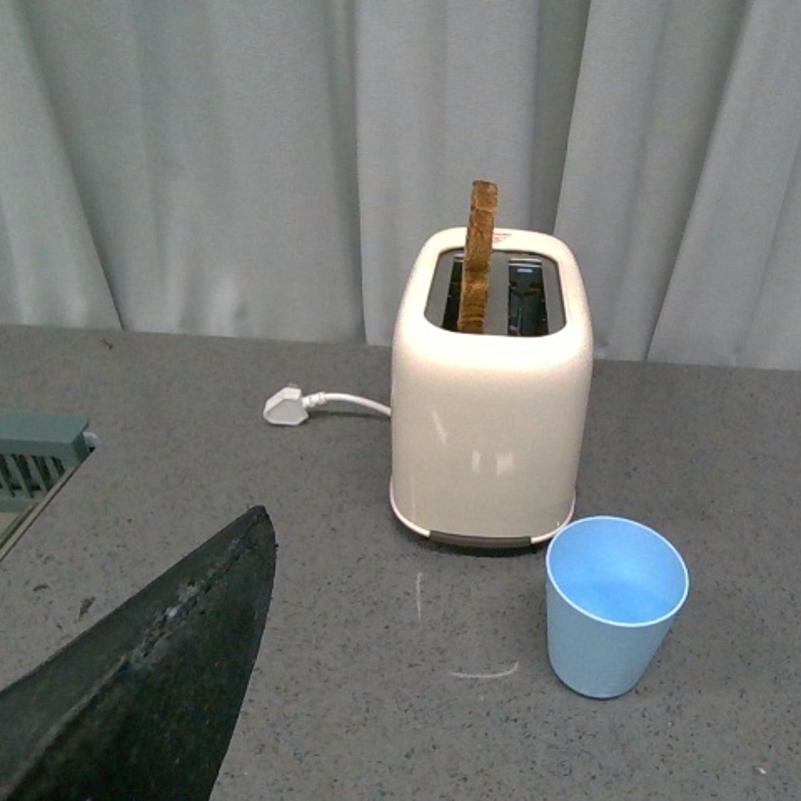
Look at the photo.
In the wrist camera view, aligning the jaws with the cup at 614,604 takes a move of 70 millimeters to the right and 244 millimeters down.
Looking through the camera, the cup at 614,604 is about 413 millimeters away.
